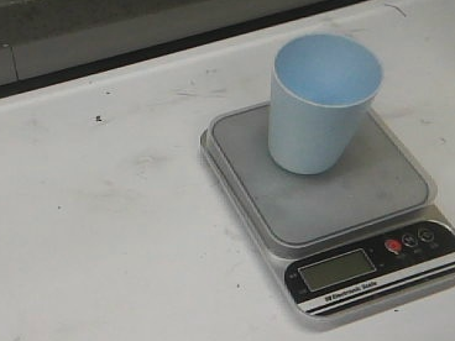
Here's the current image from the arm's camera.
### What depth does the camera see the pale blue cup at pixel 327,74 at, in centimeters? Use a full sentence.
Measured from the camera, the pale blue cup at pixel 327,74 is 46 cm away.

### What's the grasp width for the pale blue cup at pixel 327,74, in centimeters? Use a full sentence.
The breadth of the pale blue cup at pixel 327,74 is about 7 cm.

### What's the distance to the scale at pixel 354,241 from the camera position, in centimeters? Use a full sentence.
The distance between the lens and the scale at pixel 354,241 is 46 cm.

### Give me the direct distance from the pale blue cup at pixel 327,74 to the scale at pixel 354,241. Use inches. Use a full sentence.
The Euclidean distance from the pale blue cup at pixel 327,74 to the scale at pixel 354,241 measures 5 in.

